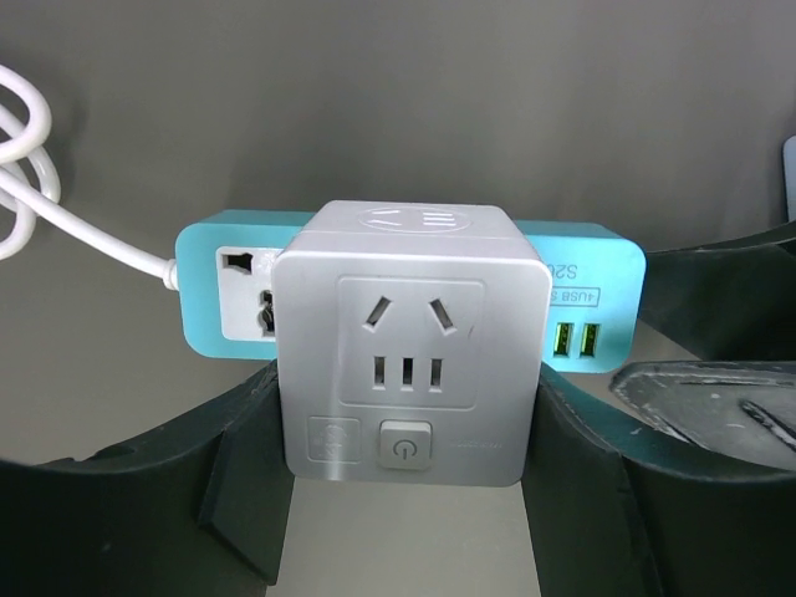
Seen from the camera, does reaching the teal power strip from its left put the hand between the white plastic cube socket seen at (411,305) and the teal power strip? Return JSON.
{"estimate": "yes"}

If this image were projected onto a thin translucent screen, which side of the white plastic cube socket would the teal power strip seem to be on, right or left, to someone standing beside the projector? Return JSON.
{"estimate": "right"}

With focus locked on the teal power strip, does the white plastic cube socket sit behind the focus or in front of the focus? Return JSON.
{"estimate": "in front of the focus"}

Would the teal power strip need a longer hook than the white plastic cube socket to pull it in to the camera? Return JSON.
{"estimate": "yes"}

